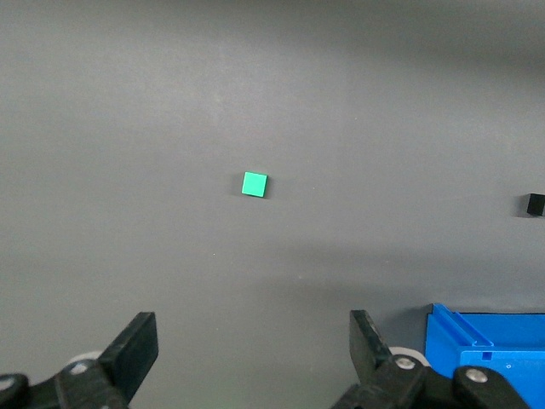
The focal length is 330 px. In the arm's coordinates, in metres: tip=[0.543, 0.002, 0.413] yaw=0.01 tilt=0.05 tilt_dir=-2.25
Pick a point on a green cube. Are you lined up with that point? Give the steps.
Green cube: pixel (255, 184)
Going straight down, the gripper lands at: (276, 214)
Offset right in the picture ~ -0.033 m
Offset up in the picture ~ 0.054 m
Picture right, in the arm's axes = (cos(yaw), sin(yaw)) = (cos(0.01), sin(0.01)) = (1.000, 0.010)
Picture up, in the arm's axes = (-sin(yaw), cos(yaw)) = (-0.010, 1.000)
Move = offset right * picture right + offset up * picture up = -0.033 * (1.000, 0.010) + 0.054 * (-0.010, 1.000) = (-0.034, 0.054) m
New position = tip + move = (0.543, 0.002) + (-0.034, 0.054) = (0.509, 0.056) m
Length of the move = sqrt((-0.034)**2 + 0.054**2) = 0.064 m
Lined up (within 0.02 m)? 0.064 >= 0.02, so no
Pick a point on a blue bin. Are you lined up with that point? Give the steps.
Blue bin: pixel (477, 341)
Going straight down, the gripper lands at: (276, 214)
Offset right in the picture ~ 0.285 m
Offset up in the picture ~ -0.169 m
Picture right, in the arm's axes = (cos(yaw), sin(yaw)) = (cos(0.01), sin(0.01)) = (1.000, 0.010)
Picture up, in the arm's axes = (-sin(yaw), cos(yaw)) = (-0.010, 1.000)
Move = offset right * picture right + offset up * picture up = 0.285 * (1.000, 0.010) + (-0.169) * (-0.010, 1.000) = (0.287, -0.166) m
New position = tip + move = (0.543, 0.002) + (0.287, -0.166) = (0.830, -0.164) m
Length of the move = sqrt(0.287**2 + (-0.166)**2) = 0.332 m
Lined up (within 0.02 m)? 0.332 >= 0.02, so no
